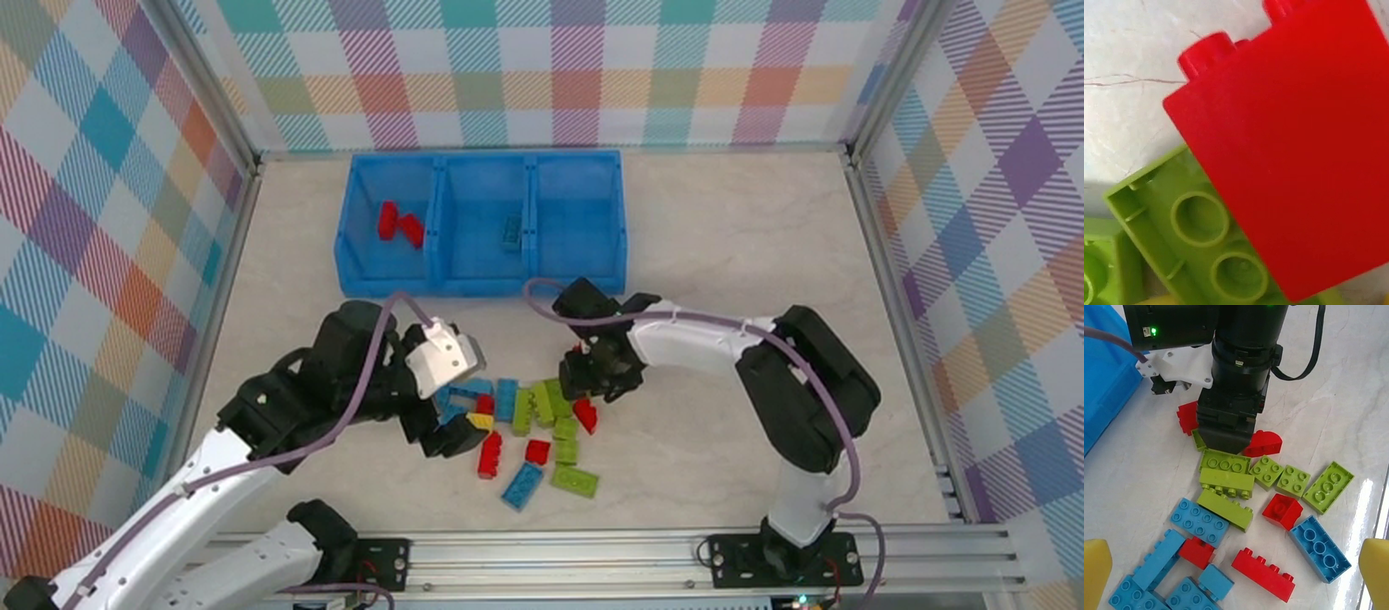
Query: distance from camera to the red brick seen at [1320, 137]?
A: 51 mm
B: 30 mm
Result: A
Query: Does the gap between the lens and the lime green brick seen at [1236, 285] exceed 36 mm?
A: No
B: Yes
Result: B
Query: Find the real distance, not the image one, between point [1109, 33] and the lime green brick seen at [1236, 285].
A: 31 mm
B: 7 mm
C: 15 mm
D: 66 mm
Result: D
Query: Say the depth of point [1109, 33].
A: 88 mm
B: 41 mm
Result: A
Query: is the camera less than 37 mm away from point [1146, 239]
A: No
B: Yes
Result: A
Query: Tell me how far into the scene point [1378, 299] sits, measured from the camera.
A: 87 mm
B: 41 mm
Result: A
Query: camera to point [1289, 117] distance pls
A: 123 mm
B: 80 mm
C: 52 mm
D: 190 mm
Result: C
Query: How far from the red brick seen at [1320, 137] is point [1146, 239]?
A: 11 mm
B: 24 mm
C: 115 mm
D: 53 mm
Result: D
